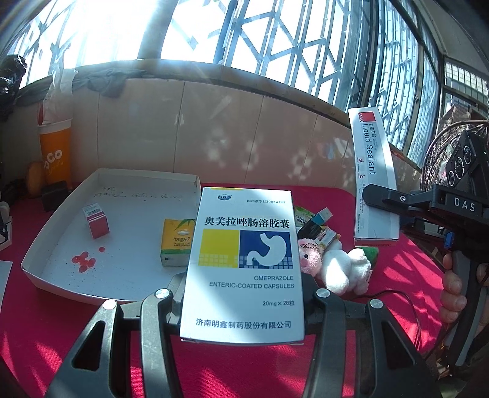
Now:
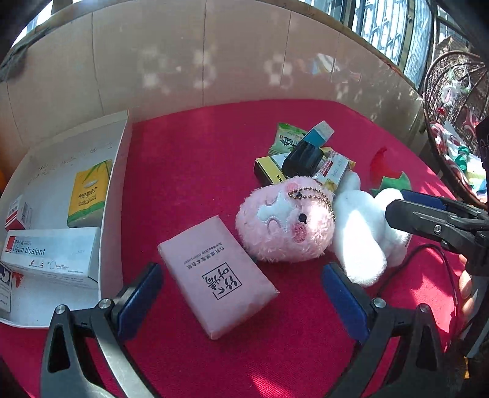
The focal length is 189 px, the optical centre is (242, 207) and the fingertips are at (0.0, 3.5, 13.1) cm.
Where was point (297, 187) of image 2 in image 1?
[305, 243]
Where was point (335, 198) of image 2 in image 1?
[324, 252]
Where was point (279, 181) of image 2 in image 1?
[296, 238]
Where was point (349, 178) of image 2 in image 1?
[335, 243]
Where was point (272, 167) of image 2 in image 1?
[294, 229]
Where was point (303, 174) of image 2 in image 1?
[308, 238]
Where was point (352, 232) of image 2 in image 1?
[331, 268]
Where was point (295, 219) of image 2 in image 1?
[302, 256]
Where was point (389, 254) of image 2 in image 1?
[354, 284]
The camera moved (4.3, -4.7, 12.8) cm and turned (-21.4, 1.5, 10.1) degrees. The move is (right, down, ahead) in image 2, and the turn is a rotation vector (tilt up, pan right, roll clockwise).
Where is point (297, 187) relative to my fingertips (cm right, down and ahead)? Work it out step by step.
In image 1: (305, 243)
Lens distortion: too large to triangulate
Estimated depth: about 12.7 cm
Right of the camera: about 3.9 cm
Down from the camera: about -1.3 cm
From the fingertips = (right, down, depth) - fingertips = (3.9, -1.3, 12.7) - (0.0, 3.5, 13.1) = (3.9, -4.8, -0.4) cm
Would closing now pinch that exact spot? no
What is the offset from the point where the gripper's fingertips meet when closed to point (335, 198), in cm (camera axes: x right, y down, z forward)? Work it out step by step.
In image 1: (324, 252)
Lens distortion: too large to triangulate
Estimated depth: about 15.5 cm
Right of the camera: about 8.4 cm
Down from the camera: about -0.7 cm
From the fingertips = (right, down, depth) - fingertips = (8.4, -0.7, 15.5) - (0.0, 3.5, 13.1) = (8.4, -4.2, 2.4) cm
Would closing now pinch that exact spot? no
